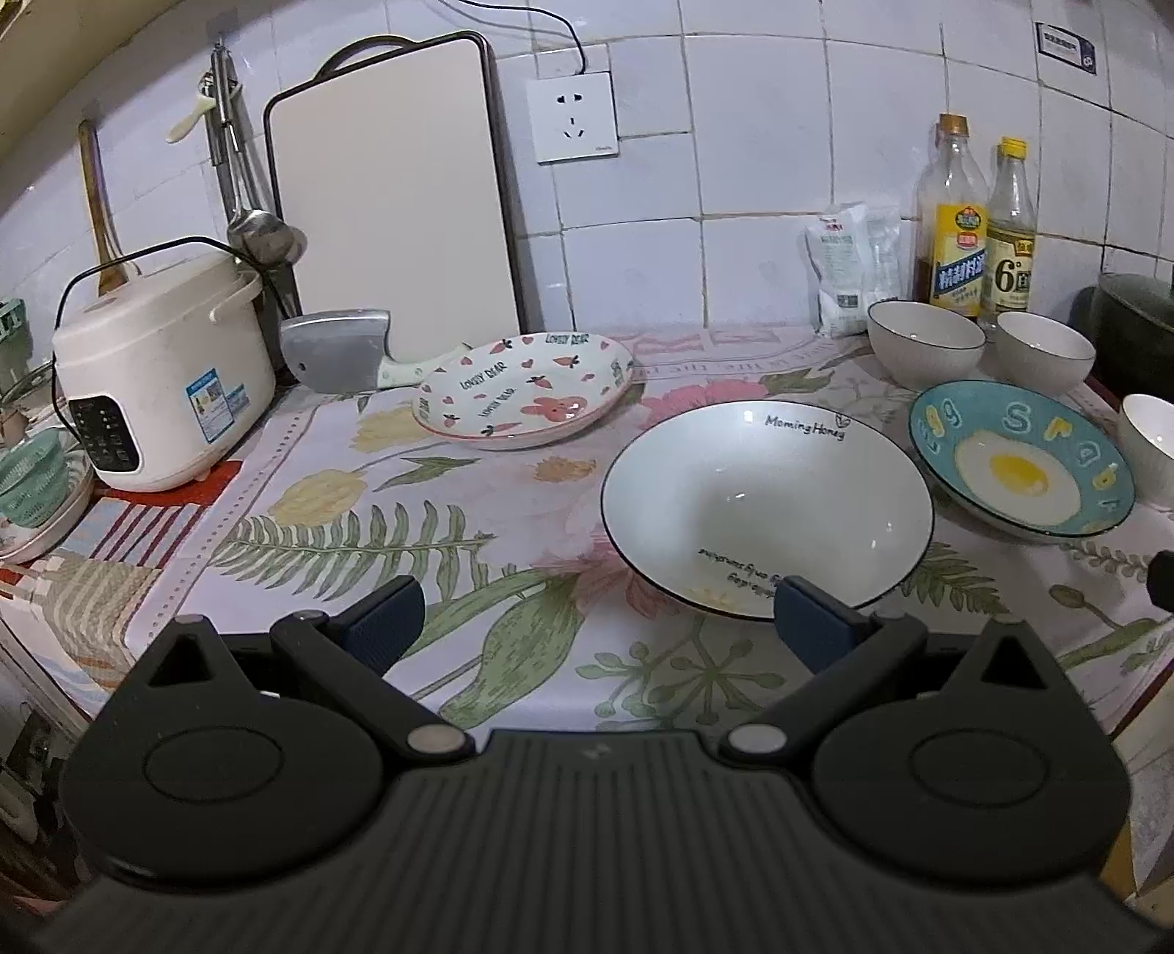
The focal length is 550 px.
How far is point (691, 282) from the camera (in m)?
0.591
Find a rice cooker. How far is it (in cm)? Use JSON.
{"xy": [165, 372], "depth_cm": 41.2}
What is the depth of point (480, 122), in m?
0.474
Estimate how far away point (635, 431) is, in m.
0.448
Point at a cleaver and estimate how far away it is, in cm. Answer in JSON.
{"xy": [336, 352], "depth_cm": 58.5}
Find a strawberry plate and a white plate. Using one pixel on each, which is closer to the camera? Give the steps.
Strawberry plate: at (519, 392), depth ≈ 51.9 cm
White plate: at (731, 498), depth ≈ 35.7 cm
Compare the depths: 35.7 < 51.9
Answer: white plate
